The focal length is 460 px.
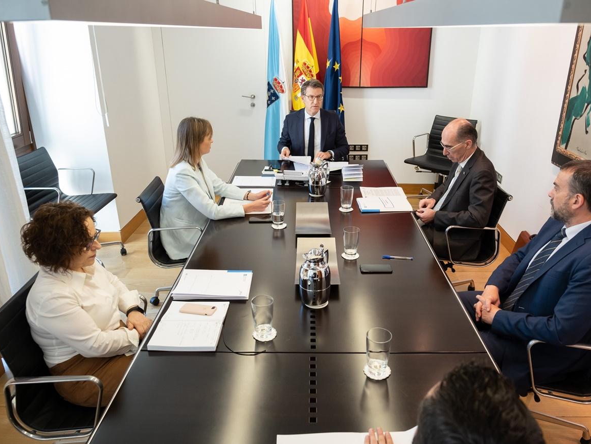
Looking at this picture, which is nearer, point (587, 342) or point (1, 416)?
point (587, 342)

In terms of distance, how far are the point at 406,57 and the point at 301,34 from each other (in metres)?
1.21

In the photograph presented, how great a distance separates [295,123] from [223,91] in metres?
1.68

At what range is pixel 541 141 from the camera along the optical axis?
3.73 metres

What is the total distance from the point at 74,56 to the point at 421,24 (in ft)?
10.9

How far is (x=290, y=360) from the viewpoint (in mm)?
1514

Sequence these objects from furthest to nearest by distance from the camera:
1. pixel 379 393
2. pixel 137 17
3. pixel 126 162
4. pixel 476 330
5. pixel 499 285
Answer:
pixel 126 162, pixel 499 285, pixel 476 330, pixel 379 393, pixel 137 17

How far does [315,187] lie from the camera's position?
10.2 ft

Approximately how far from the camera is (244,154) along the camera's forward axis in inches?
222

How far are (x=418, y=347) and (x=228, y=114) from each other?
4.42m

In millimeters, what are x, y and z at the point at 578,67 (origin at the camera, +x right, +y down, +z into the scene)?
(1986, -1082, 3168)

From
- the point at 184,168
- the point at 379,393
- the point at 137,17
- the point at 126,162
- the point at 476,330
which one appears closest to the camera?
the point at 137,17

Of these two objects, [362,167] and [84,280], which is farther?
[362,167]

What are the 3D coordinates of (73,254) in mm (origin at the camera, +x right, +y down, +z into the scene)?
(-829, 122, 1751)

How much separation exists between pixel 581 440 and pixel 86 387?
2.25m

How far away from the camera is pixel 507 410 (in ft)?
2.42

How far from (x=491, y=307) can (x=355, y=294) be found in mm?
696

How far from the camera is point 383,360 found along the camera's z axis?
1.45 metres

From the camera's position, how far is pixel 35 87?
155 inches

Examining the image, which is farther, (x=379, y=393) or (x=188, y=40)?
(x=188, y=40)

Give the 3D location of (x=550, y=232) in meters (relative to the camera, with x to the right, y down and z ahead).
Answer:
(1.23, 0.05, 2.18)

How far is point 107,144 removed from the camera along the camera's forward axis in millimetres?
4122

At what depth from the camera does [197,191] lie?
2822 millimetres
